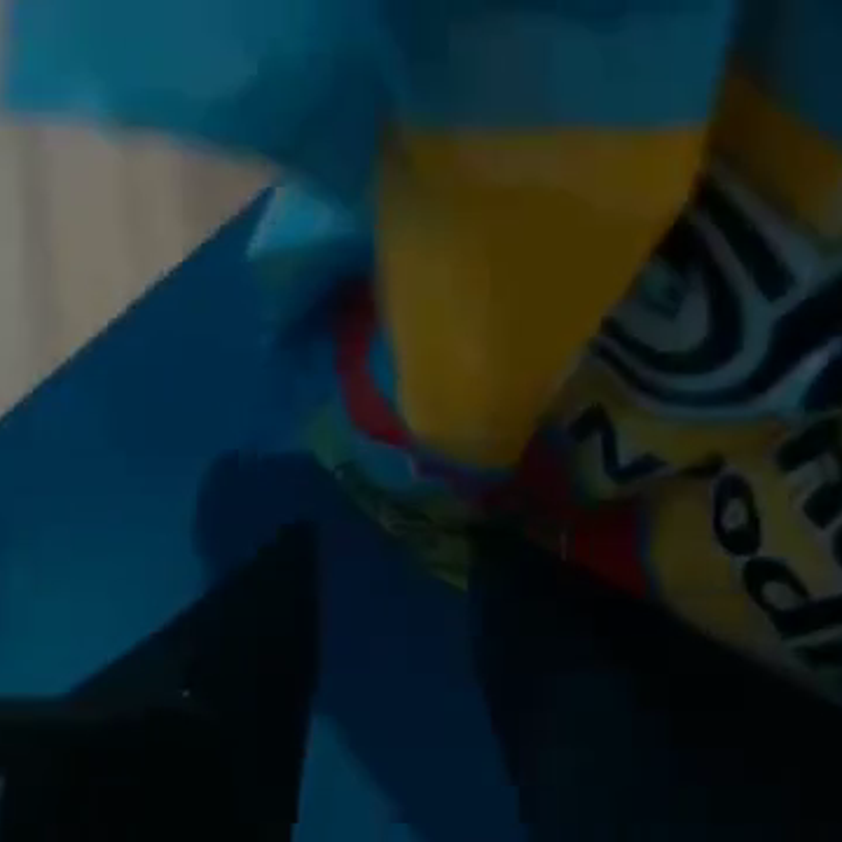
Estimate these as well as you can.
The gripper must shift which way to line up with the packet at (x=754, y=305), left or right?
right
